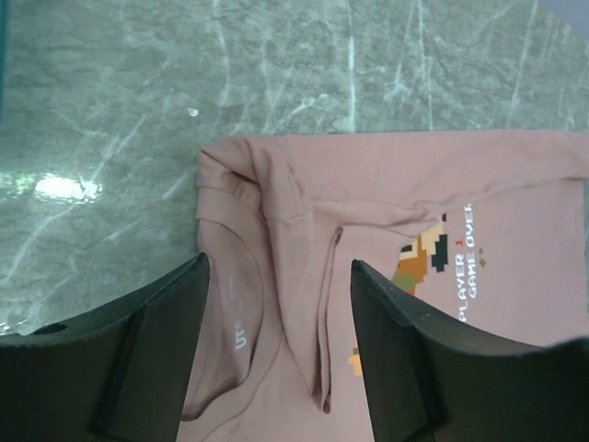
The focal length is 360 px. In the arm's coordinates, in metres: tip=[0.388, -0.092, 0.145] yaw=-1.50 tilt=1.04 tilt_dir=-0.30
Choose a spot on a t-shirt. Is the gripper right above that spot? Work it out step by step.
T-shirt: at (467, 216)
Where the gripper would land: (193, 255)
Gap right in the picture ≈ 0.314 m
Gap up in the picture ≈ 0.041 m
Picture right, in the arm's axes = (cos(yaw), sin(yaw)) = (cos(-1.50), sin(-1.50)) = (0.071, -0.997)
Picture up, in the arm's axes = (-sin(yaw), cos(yaw)) = (0.997, 0.071)
Move = gap right × picture right + gap up × picture up = 0.314 × (0.071, -0.997) + 0.041 × (0.997, 0.071) = (0.063, -0.310) m
New position = tip + move = (0.388, -0.092) + (0.063, -0.310) = (0.451, -0.402) m
Distance to move = √(0.063² + (-0.310)²) = 0.316 m
Lined up (within 0.02 m)? 0.316 ≥ 0.02, so no
